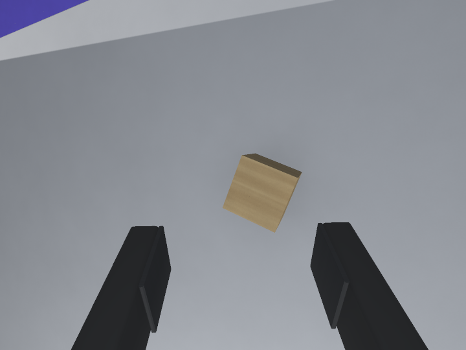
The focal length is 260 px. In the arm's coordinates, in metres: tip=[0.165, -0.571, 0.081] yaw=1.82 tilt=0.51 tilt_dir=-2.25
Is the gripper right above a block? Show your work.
Block: pixel (261, 190)
Spot straight below the gripper: (268, 211)
Offset right in the image ≈ -0.004 m
Offset up in the image ≈ 0.012 m
Image right, in the arm's axes = (cos(yaw), sin(yaw)) = (cos(1.82), sin(1.82)) = (-0.247, 0.969)
Image up, in the arm's axes = (-sin(yaw), cos(yaw)) = (-0.969, -0.247)
Move = offset right * image right + offset up * image up = -0.004 * (-0.247, 0.969) + 0.012 * (-0.969, -0.247) = (-0.011, -0.007) m
New position = tip + move = (0.165, -0.571) + (-0.011, -0.007) = (0.154, -0.578) m
Length of the move = sqrt((-0.011)^2 + (-0.007)^2) = 0.013 m
Lined up (within 0.02 m)? 0.013 < 0.02, so yes
